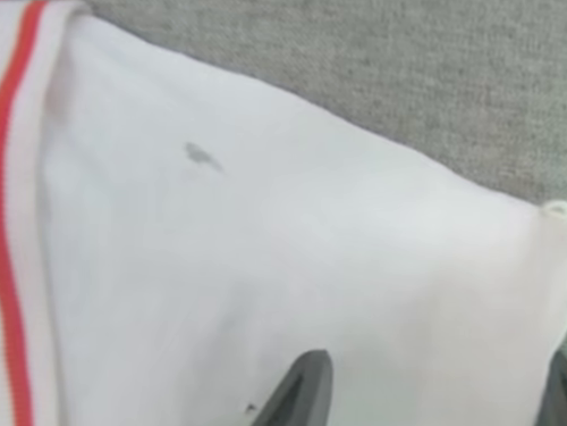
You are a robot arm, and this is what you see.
As for the garment seen at (257,235) and the spot at (213,32), the farther away is the spot at (213,32).
In this image, the depth of the spot at (28,244) is roughly 11.6 cm.
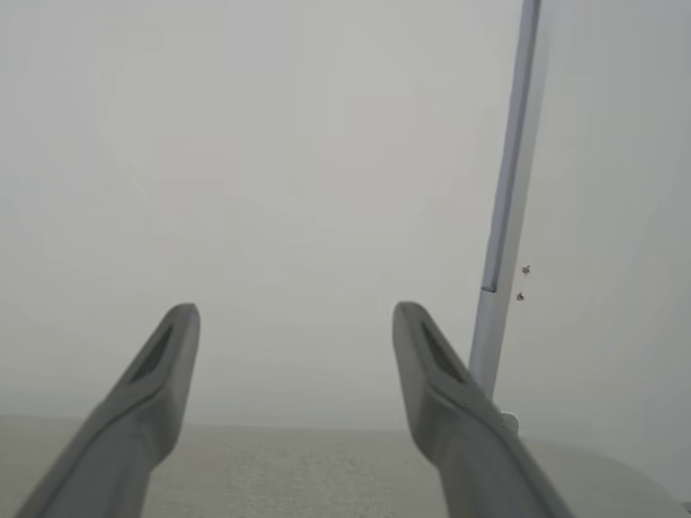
In this image, the depth of the spot at (616,341) is roughly 72.2 cm.
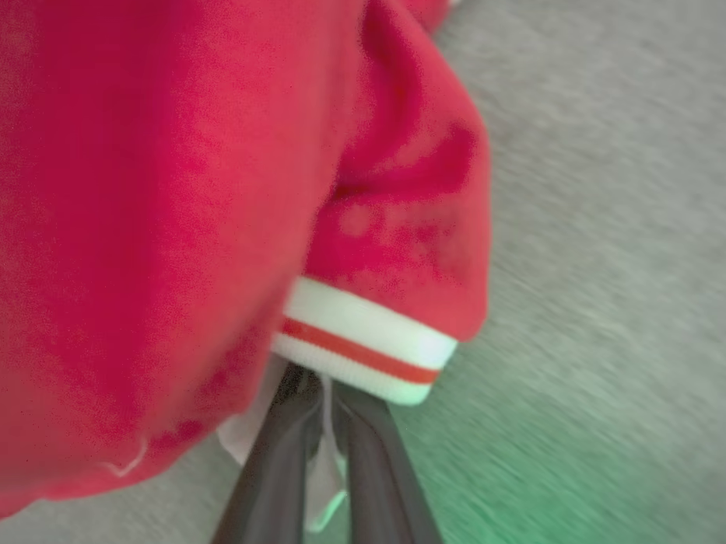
In this image, the depth of the spot at (671,163) is roughly 9.2 cm.
